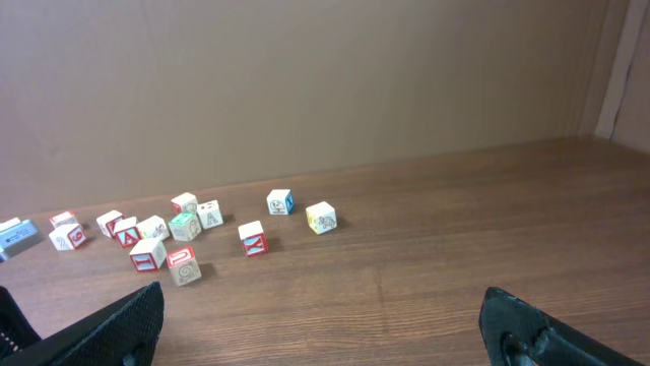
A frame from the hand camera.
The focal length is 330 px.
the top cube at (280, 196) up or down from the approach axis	down
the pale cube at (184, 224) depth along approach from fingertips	33.3 cm
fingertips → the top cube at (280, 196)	41.7 cm
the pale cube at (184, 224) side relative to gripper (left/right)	left
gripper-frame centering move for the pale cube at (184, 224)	left: 20.0 cm, then down: 18.0 cm
